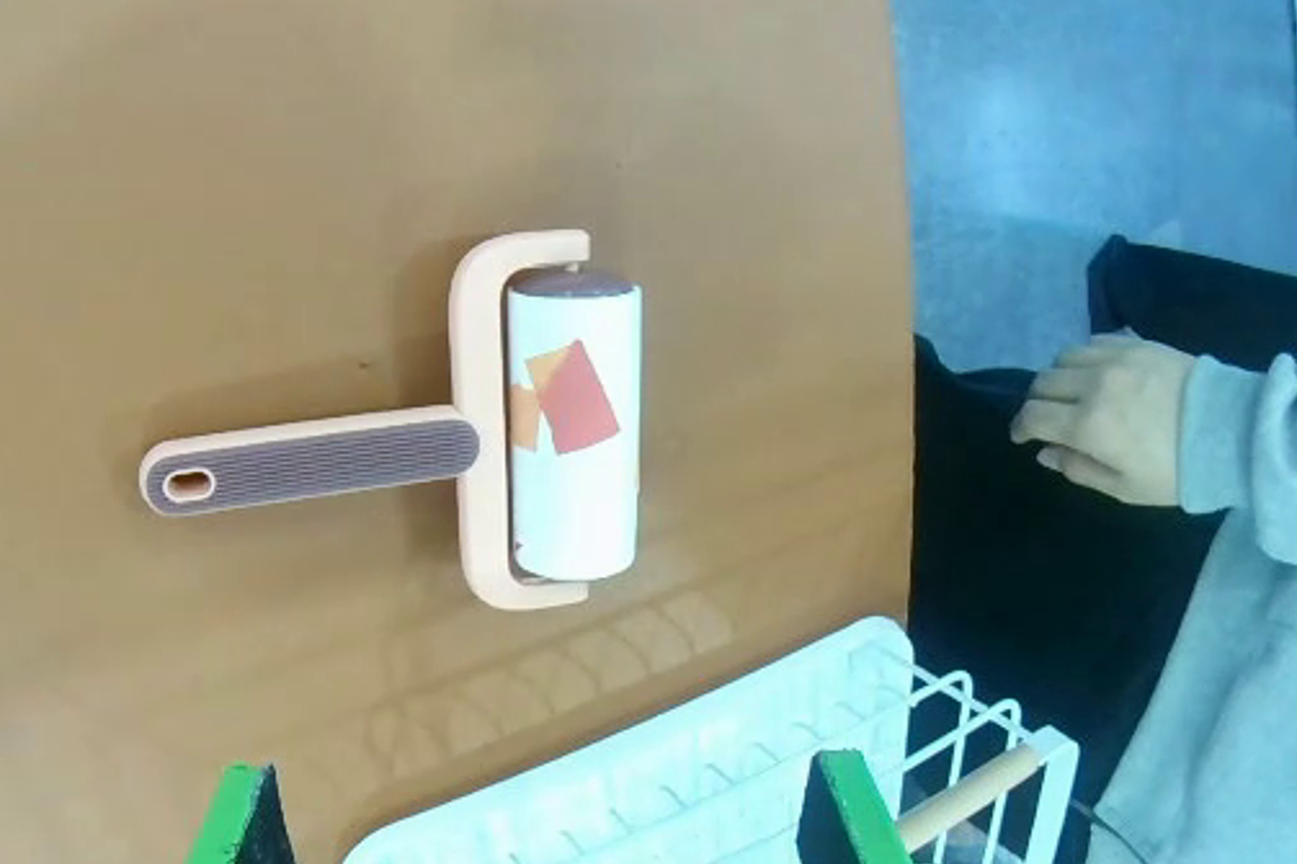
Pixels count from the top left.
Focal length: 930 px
A grasp on the roll requires a jaw opening of about 4.4 centimetres.
In camera coordinates, the lint roller has a depth of 30.9 centimetres.
At its longest, the roll measures roughly 10.5 centimetres.
